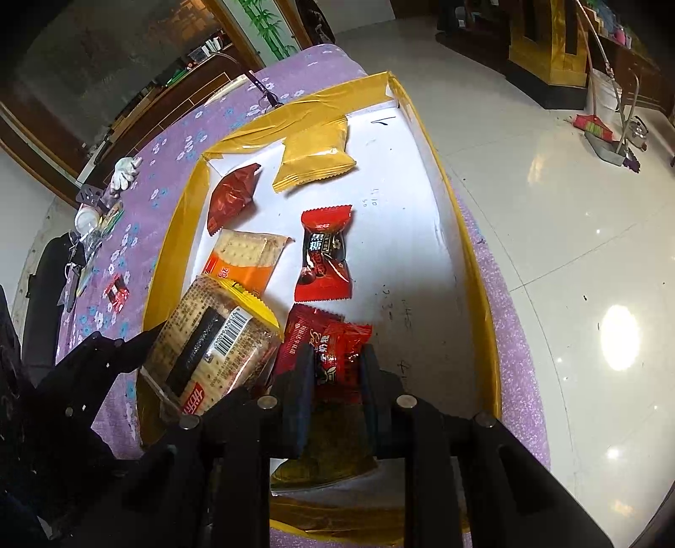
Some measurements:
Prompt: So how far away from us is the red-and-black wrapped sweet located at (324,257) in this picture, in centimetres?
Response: about 15.5 centimetres

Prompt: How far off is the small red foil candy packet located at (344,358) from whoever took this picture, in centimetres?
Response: about 11.1 centimetres

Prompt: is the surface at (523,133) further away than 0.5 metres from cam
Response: yes

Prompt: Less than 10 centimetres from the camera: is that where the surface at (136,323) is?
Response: no

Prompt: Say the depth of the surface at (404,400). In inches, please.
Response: about 3.1 inches

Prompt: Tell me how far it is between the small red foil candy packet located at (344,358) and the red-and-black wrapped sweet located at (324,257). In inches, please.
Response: about 2.6 inches

